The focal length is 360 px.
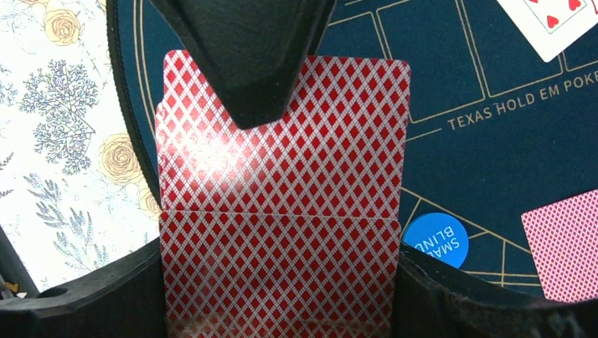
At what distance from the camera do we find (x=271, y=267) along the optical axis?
0.314 ft

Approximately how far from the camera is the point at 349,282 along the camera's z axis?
0.318 feet

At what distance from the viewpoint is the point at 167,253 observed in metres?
0.095

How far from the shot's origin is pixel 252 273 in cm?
9.6

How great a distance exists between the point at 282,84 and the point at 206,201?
36 millimetres

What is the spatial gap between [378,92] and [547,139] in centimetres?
25.9

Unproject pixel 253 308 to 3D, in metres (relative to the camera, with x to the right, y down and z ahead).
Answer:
(-0.013, 0.038, 0.097)

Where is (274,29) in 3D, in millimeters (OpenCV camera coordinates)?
(-5, -28, 72)

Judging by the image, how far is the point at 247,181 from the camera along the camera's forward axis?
0.093 meters

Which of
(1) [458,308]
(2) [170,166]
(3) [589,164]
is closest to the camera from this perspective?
(1) [458,308]

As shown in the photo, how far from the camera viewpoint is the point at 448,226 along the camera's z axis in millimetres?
280

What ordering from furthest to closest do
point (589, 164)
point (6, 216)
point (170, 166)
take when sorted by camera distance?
point (589, 164) > point (6, 216) > point (170, 166)

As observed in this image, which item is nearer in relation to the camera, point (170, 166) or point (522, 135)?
point (170, 166)

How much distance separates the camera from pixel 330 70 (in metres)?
0.092

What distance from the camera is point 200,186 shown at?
9.3cm

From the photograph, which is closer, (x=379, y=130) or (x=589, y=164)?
(x=379, y=130)

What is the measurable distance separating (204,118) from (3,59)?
26.7 cm

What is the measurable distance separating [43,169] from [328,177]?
26.3 cm

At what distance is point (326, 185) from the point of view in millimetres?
94

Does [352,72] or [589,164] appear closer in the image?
[352,72]

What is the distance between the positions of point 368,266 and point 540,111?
0.262 metres

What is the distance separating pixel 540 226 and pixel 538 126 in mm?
78

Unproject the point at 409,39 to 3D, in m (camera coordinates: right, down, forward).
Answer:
(0.082, -0.096, 0.277)
